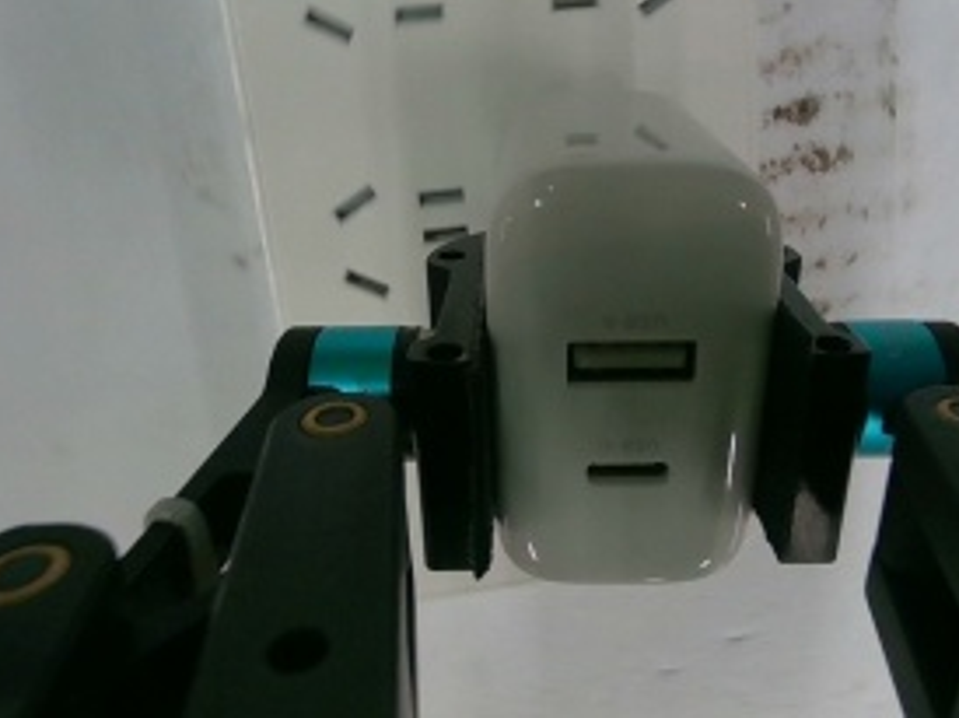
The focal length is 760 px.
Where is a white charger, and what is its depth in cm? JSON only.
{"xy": [631, 236], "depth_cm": 8.5}
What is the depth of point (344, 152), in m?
0.124
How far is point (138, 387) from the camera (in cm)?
15.6
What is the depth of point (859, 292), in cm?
17.2
